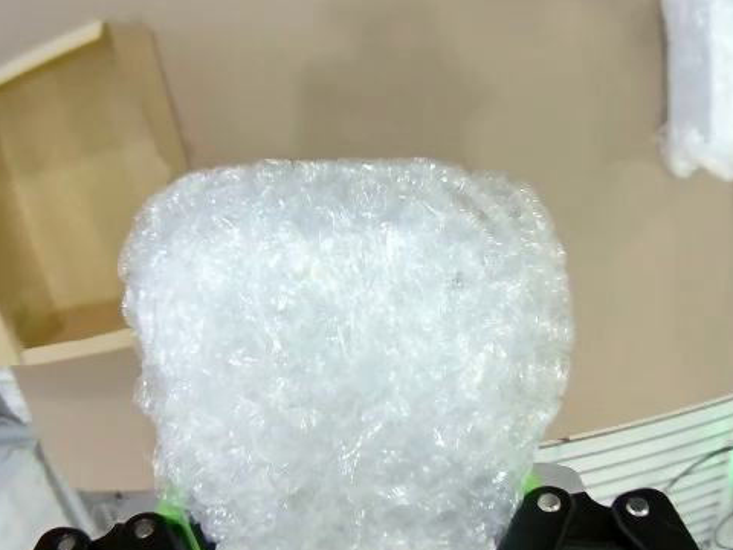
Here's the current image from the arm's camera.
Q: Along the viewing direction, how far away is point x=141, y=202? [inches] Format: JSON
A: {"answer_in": 18.1}
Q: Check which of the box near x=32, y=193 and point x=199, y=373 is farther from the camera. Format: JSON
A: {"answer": "box near x=32, y=193"}
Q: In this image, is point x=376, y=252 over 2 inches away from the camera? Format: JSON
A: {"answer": true}
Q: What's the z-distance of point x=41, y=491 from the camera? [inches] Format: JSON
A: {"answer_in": 59.4}
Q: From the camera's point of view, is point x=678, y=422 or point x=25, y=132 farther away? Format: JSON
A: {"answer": "point x=678, y=422"}
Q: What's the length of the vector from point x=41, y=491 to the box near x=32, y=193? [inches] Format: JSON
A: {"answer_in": 59.5}
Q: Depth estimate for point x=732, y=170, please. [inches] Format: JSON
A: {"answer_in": 14.7}
